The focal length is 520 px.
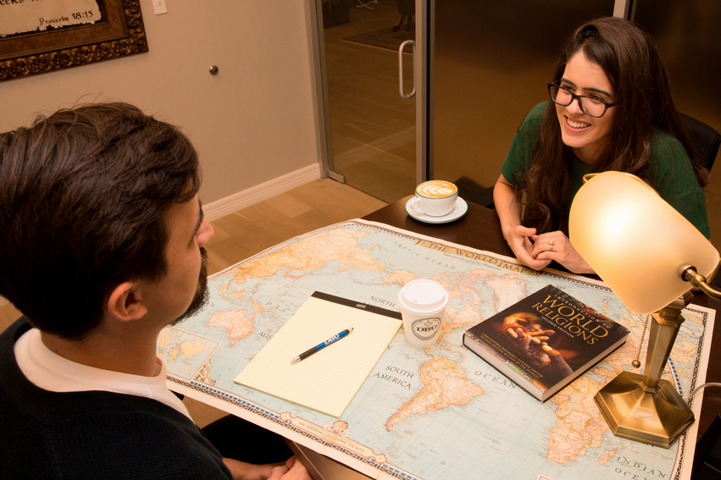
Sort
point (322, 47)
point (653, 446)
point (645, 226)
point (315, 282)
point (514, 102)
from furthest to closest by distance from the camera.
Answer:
point (322, 47)
point (514, 102)
point (315, 282)
point (653, 446)
point (645, 226)

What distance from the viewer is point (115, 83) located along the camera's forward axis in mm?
2637

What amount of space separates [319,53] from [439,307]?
266 centimetres

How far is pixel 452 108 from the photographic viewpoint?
2.67 m

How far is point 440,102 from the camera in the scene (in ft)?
8.91

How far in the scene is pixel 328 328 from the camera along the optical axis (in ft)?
3.63

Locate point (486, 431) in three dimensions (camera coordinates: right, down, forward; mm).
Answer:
(209, 317, 866)

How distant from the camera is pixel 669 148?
134 centimetres

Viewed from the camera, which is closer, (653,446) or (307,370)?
(653,446)

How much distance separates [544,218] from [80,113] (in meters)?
1.23

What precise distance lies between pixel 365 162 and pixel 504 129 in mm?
1139

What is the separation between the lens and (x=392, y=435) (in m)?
0.87

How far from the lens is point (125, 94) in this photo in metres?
2.69

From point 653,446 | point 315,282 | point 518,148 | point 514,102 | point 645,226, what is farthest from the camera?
point 514,102

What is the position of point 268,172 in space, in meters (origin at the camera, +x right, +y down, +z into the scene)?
(-0.61, -0.44, 3.43)

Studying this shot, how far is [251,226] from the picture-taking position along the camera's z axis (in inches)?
125

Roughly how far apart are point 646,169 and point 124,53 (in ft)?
7.88

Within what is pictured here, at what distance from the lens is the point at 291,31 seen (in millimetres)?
3189

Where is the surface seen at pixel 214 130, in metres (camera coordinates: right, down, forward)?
(-0.85, -0.64, 3.06)

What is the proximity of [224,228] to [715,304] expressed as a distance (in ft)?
8.53

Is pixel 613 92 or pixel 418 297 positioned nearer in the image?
pixel 418 297

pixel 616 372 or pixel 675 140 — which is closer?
pixel 616 372

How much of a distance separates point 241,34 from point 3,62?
1.18m
